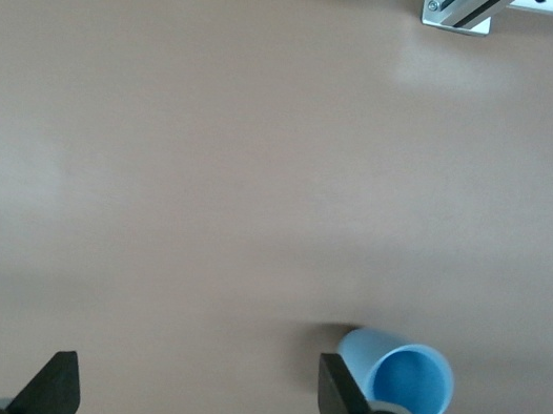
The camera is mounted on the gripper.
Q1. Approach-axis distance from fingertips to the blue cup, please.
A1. 23.8 cm

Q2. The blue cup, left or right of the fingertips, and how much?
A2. Right: 18.3 cm

